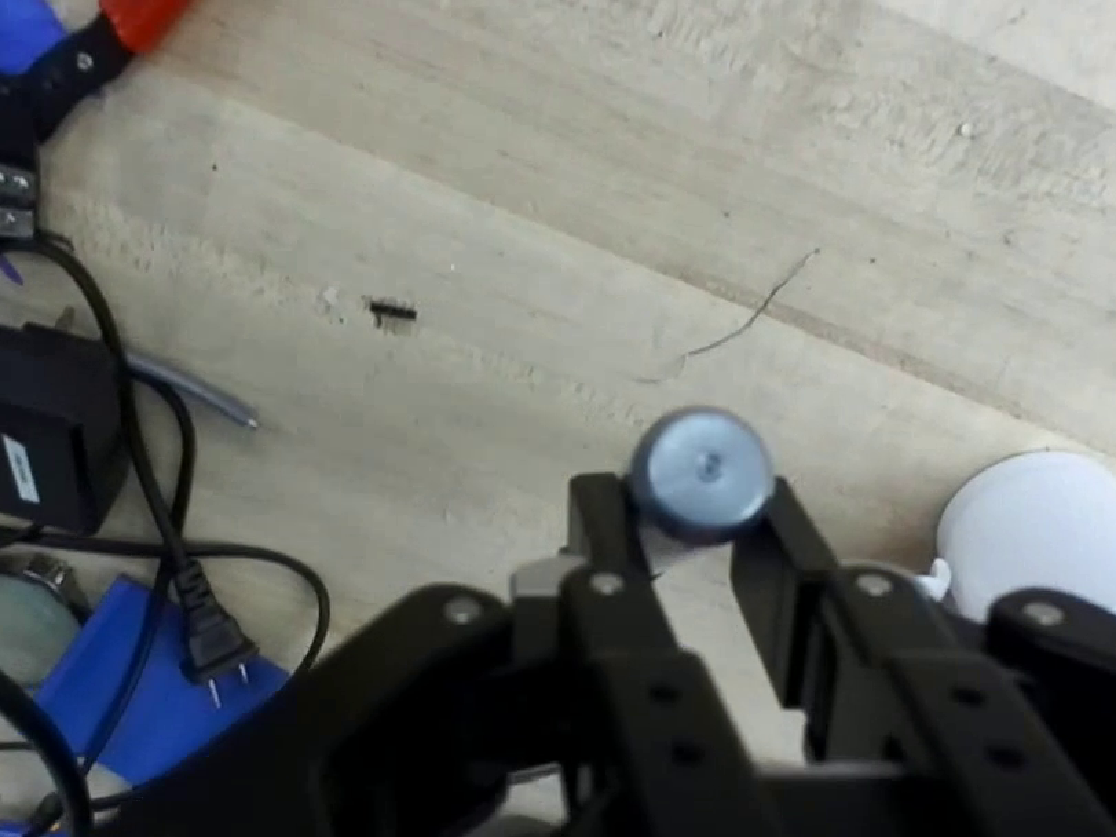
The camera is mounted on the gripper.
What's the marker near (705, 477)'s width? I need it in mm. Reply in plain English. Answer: It's about 22 millimetres across.
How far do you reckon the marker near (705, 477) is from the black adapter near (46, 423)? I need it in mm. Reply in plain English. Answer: It's about 219 millimetres.
